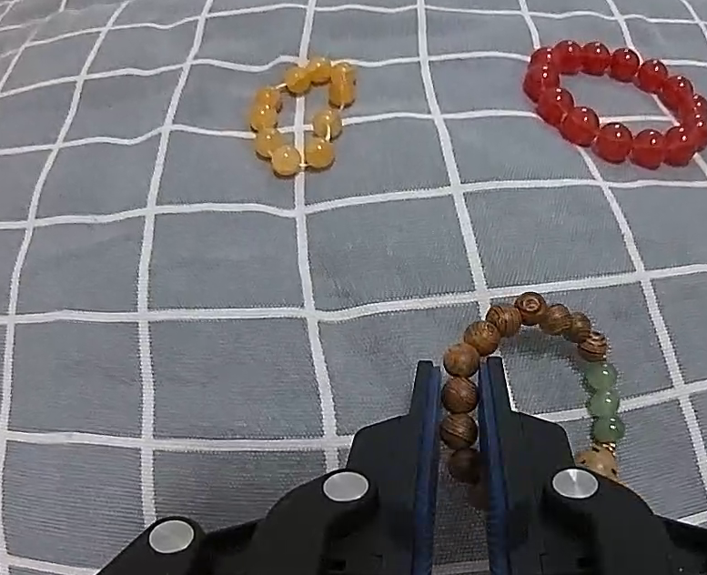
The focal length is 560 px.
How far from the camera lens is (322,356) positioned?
5.85 inches

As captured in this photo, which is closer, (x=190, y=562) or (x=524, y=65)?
(x=190, y=562)

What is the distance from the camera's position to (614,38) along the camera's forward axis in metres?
0.214

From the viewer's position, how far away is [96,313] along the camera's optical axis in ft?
0.505

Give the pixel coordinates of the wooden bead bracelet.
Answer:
(539, 316)

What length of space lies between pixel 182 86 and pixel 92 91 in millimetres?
42

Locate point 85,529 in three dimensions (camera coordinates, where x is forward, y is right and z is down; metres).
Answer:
(0.126, -0.073, 0.063)

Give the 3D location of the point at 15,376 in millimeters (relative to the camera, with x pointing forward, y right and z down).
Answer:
(145, -103, 28)

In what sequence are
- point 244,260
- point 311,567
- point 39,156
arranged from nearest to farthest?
point 311,567
point 244,260
point 39,156

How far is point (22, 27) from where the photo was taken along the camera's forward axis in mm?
240

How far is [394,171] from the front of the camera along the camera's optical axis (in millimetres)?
175

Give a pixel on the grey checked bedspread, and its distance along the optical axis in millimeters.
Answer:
(97, 243), 165 millimeters

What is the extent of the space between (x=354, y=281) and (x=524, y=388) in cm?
5.5

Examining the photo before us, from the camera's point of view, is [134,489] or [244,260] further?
[244,260]

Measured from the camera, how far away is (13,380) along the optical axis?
144mm

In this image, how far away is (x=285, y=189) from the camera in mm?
175

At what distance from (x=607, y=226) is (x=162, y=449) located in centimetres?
14.4

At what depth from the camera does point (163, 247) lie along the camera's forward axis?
16.4cm

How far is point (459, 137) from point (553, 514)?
5.43 inches
